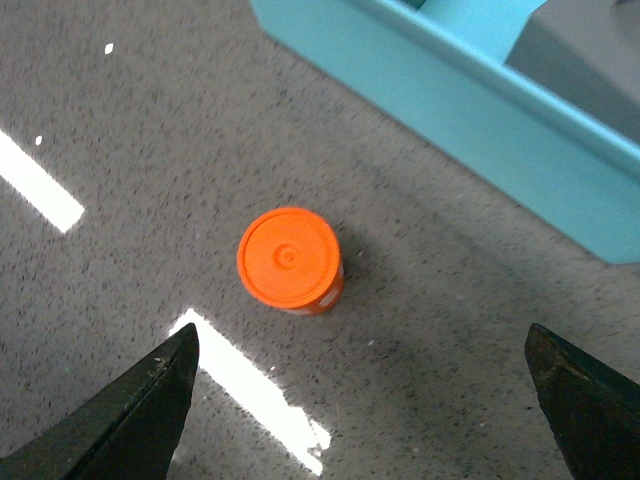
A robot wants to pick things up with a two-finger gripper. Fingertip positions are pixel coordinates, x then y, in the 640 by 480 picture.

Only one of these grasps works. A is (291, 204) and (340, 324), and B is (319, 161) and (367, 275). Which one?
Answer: A

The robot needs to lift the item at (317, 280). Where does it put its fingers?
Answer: [[242, 307], [349, 230]]

